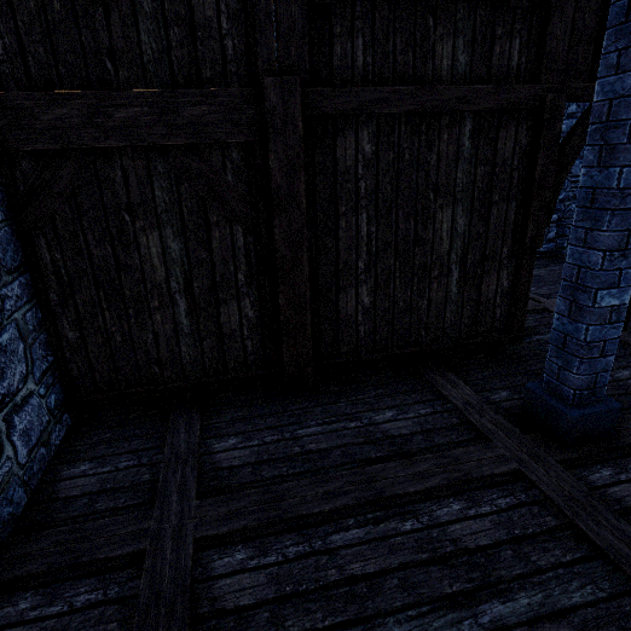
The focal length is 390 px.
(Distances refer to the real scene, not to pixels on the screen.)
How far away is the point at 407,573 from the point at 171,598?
1490 millimetres

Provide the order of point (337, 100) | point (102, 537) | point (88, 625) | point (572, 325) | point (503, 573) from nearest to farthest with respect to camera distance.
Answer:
point (88, 625), point (503, 573), point (102, 537), point (572, 325), point (337, 100)

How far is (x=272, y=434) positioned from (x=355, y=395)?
1.10 m

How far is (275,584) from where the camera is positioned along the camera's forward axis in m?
2.51

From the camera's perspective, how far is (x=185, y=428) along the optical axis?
3.93m

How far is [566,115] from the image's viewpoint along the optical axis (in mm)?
8906

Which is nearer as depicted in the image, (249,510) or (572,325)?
(249,510)

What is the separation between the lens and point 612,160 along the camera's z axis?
286 cm

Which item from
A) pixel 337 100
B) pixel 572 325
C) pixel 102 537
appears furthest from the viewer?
pixel 337 100

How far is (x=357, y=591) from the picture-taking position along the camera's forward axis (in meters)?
2.47

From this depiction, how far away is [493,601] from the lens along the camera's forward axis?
2411 mm

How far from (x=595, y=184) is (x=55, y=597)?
4.73 m

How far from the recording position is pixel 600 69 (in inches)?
112

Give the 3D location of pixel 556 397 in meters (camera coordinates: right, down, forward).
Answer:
(2.19, 0.74, 3.66)

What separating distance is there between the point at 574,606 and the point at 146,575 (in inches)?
103

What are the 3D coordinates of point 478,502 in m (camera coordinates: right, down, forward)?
(1.24, 1.43, 3.08)

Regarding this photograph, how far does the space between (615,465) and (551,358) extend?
3.18ft

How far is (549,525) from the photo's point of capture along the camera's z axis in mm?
2883

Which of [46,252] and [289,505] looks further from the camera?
[46,252]

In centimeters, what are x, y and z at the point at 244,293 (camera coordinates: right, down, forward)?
(-77, -25, 411)

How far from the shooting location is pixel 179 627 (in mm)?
2255

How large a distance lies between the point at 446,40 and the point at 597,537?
434cm

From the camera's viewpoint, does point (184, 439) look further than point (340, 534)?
Yes
